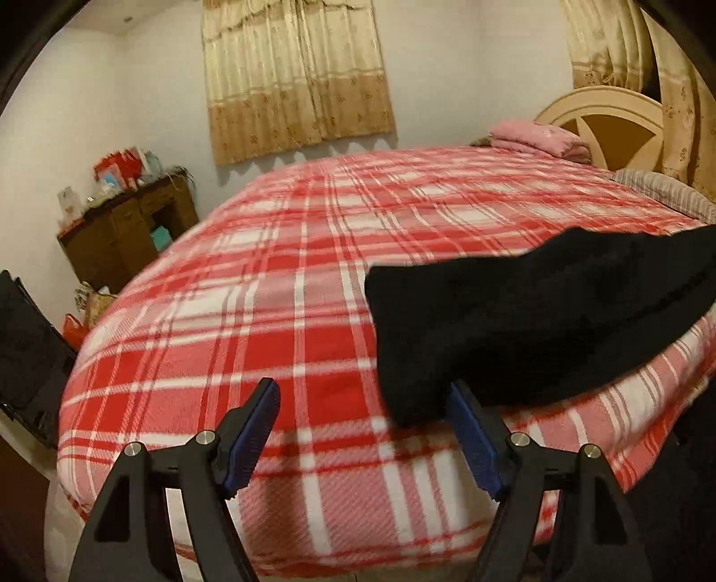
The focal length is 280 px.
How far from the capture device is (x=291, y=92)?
1.681 meters

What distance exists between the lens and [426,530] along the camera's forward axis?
0.309ft

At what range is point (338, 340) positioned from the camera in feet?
0.585

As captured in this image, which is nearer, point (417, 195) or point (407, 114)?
point (417, 195)

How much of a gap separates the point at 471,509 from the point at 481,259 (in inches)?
7.08

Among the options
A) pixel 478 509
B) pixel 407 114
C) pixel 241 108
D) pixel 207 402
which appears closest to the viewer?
pixel 478 509

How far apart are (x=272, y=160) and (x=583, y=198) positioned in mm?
2321

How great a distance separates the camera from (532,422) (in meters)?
0.126

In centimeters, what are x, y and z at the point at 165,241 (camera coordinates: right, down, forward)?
(-148.0, -51.6, 166.7)

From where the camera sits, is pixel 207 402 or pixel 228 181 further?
pixel 228 181

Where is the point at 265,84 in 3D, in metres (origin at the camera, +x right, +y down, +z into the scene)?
(-0.784, -1.855, 1.605)

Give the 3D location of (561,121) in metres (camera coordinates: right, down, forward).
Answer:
(1.377, -1.285, 1.162)

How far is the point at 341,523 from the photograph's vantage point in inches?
3.85

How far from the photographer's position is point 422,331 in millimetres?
157

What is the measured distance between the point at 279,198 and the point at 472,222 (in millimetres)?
381

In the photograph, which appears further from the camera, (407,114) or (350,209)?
(407,114)

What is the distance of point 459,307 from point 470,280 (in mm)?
30

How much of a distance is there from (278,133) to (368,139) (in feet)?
2.596

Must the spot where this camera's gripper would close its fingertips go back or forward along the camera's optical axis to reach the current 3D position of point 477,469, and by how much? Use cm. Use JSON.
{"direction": "back", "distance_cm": 6.1}

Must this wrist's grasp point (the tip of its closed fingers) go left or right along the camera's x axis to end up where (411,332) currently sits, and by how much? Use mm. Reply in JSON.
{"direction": "right", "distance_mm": 30}

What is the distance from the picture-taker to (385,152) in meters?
1.228

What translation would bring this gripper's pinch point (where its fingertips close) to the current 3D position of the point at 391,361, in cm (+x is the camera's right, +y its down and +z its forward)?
(1.7, -0.6, 1.8)

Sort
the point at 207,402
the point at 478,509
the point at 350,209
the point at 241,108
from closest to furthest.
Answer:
1. the point at 478,509
2. the point at 207,402
3. the point at 350,209
4. the point at 241,108

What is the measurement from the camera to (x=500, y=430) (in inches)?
2.86

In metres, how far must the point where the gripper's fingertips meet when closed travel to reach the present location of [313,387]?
0.036

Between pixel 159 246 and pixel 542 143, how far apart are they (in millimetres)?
2567

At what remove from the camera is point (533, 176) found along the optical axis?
624 mm
